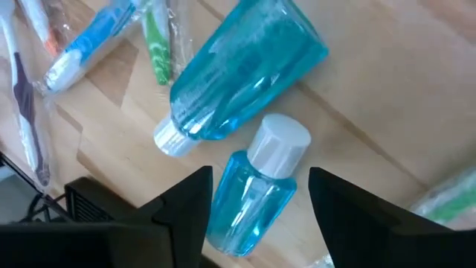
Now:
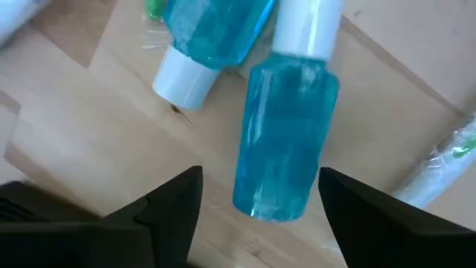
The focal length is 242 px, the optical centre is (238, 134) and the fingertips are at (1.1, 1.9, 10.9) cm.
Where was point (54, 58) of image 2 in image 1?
[99, 99]
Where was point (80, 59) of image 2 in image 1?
[115, 101]
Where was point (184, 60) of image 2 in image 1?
[174, 129]
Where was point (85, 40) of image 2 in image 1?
[116, 88]
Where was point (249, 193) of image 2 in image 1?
[221, 234]
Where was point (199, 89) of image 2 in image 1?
[185, 148]
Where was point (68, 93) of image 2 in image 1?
[109, 123]
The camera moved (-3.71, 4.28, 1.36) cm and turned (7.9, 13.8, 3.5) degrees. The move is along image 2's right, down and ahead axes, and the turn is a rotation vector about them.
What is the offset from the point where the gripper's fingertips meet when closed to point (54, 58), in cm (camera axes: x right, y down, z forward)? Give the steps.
Match in image 1: (99, 99)
Lens distortion: small
With the camera's turn undone = (99, 99) rotated by (-7.9, -13.8, -3.5) degrees = (8, 141)
Disparity in y = 141 − 58 = 83 px
Pixels from centre = 141 − 134 = 7 px
Depth = (focal length × move down − pixels from centre × move ahead) / disparity = (242 × 4.28 − 7 × 1.36) / 83 = (1035.76 − 9.52) / 83 = 1026.24 / 83 = 12.4 cm
Right of the camera = (x − centre x) × depth / focal length = (54 − 238) × 12.4 / 242 = -9.4 cm
Down from the camera = (y − centre y) × depth / focal length = (58 − 134) × 12.4 / 242 = -3.9 cm
Offset = (right, down, depth) − fingertips = (-9.4, -3.9, 12.4) − (1.1, 1.9, 10.9) = (-10.5, -5.8, 1.5) cm
Between the fingers? no
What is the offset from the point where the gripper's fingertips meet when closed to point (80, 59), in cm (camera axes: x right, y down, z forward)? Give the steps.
Match in image 1: (115, 101)
Lens distortion: small
With the camera's turn undone = (115, 101) rotated by (-7.9, -13.8, -3.5) degrees = (30, 143)
Disparity in y = 143 − 59 = 84 px
Pixels from centre = 143 − 134 = 9 px
Depth = (focal length × move down − pixels from centre × move ahead) / disparity = (242 × 4.28 − 9 × 1.36) / 84 = (1035.76 − 12.24) / 84 = 1023.52 / 84 = 12.2 cm
Right of the camera = (x − centre x) × depth / focal length = (80 − 238) × 12.2 / 242 = -8.0 cm
Down from the camera = (y − centre y) × depth / focal length = (59 − 134) × 12.2 / 242 = -3.8 cm
Offset = (right, down, depth) − fingertips = (-8.0, -3.8, 12.2) − (1.1, 1.9, 10.9) = (-9.1, -5.7, 1.3) cm
Between the fingers? no
